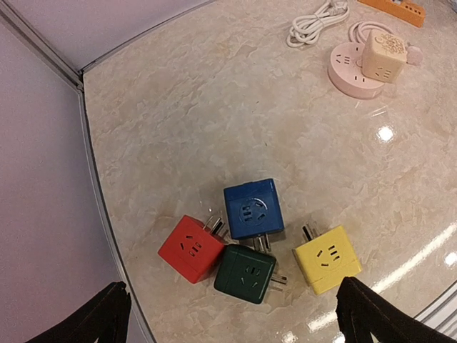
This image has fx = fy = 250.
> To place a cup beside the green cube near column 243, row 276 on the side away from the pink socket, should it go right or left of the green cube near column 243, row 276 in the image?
Left
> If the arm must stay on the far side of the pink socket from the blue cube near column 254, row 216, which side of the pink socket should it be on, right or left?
Right
